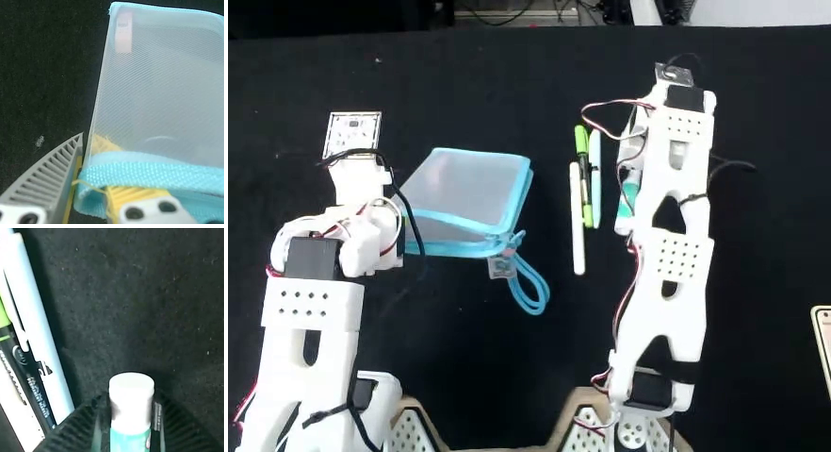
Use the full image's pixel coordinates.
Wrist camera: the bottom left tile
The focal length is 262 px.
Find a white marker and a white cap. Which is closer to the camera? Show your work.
White marker: pixel (11, 401), depth ≈ 14.3 cm
White cap: pixel (130, 393), depth ≈ 11.9 cm
Depths: 11.9 < 14.3
Answer: white cap
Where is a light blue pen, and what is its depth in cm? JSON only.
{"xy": [31, 326], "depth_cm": 12.5}
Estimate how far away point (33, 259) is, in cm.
11.8
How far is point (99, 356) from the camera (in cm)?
13.6
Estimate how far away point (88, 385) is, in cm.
14.5
